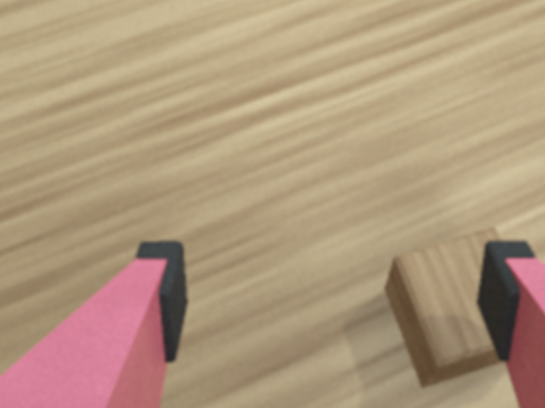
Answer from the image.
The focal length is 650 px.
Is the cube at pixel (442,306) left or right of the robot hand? Right
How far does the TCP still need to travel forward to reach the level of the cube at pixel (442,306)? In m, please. 0.008 m
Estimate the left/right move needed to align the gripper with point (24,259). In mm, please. Left by 93 mm
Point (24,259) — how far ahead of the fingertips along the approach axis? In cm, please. 4.6 cm
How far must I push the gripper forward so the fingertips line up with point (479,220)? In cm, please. 5.4 cm
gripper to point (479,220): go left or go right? Right
